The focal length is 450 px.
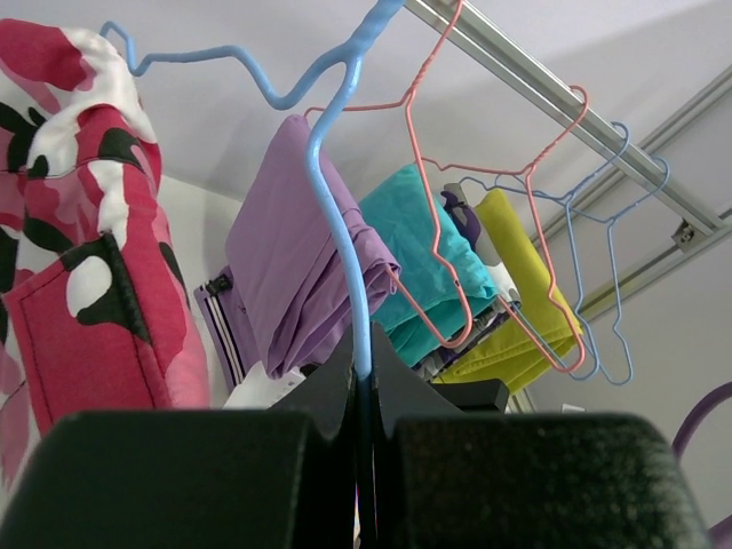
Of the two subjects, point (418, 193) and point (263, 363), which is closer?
point (263, 363)

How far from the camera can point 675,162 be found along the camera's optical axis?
898 mm

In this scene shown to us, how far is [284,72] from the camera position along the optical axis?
688 mm

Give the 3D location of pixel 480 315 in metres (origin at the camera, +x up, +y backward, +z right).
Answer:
(-0.049, -0.592, 0.147)

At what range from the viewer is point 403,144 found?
837 mm

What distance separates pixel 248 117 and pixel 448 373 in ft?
1.796

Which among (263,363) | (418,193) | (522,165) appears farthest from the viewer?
(522,165)

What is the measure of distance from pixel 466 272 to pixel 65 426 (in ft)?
1.637

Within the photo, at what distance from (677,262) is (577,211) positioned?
330 millimetres

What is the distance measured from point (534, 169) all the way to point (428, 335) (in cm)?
56.1

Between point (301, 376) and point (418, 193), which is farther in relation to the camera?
point (418, 193)

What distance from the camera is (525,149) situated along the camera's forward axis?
90.5cm

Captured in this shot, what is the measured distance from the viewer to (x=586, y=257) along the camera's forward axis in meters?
1.025

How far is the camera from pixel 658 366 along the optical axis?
82.9 cm

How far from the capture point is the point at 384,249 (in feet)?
1.366

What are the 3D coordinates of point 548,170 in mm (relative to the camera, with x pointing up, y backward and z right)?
(233, -968, 388)

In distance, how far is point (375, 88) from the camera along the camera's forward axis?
29.07 inches
